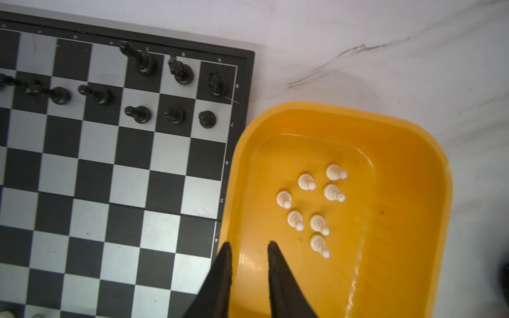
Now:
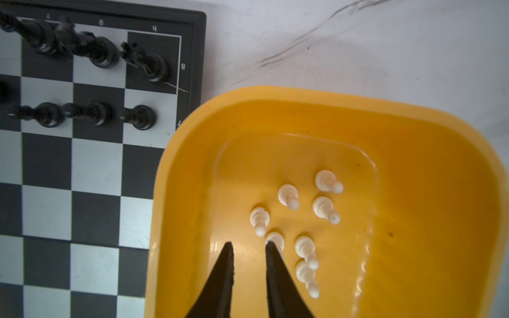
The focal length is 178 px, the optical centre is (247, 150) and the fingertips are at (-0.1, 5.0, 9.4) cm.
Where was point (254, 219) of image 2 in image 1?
[280, 198]
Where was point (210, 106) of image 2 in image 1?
[266, 113]
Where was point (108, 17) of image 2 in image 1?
[188, 51]
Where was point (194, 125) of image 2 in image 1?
[256, 126]
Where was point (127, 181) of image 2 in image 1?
[191, 164]
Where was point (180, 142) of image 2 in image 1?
[247, 138]
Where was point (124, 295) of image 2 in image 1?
[181, 253]
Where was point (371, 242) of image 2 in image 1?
[368, 221]
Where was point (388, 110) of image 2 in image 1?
[376, 118]
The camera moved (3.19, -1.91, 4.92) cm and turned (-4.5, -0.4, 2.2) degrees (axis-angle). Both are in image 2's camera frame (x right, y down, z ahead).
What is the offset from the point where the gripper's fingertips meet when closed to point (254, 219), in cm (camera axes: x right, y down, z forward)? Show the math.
Match in image 1: (280, 198)
Lens distortion: small
With the camera's turn undone = (280, 198) rotated by (4.5, 0.4, -2.2) degrees = (282, 182)
Disparity in y = 182 - 219 = -37 px
Pixels from centre = 182 - 150 = 32 px
Depth = (focal length * move down - pixels from centre * move ahead) / disparity = (178 * (-1.91) - 32 * 4.92) / (-37) = (-339.98 - 157.44) / (-37) = -497.42 / (-37) = 13.4 cm
Right of the camera ~ 0.5 cm
Down from the camera ~ 4.9 cm
Offset = (right, down, depth) - fingertips = (0.5, 4.9, 13.4) - (-0.1, 5.0, 9.4) = (0.6, -0.1, 4.0) cm
If I closed now, would that point be between the fingertips? no
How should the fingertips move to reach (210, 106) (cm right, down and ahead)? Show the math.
Match in image 1: (266, 113)
Lens distortion: small
With the camera's turn undone = (266, 113) rotated by (4.5, 0.4, -2.2) degrees = (266, 97)
Disparity in x = 266 - 210 = 56 px
Pixels from centre = 266 - 247 = 19 px
Depth = (focal length * move right - pixels from centre * move ahead) / disparity = (178 * 3.19 - 19 * 4.92) / 56 = (567.82 - 93.48) / 56 = 474.34 / 56 = 8.5 cm
Right of the camera ~ -1.8 cm
Down from the camera ~ -1.9 cm
Offset = (right, down, depth) - fingertips = (-1.8, -1.9, 8.5) - (-0.1, 5.0, 9.4) = (-1.7, -6.9, -0.9) cm
If I closed now, would that point be between the fingertips? no
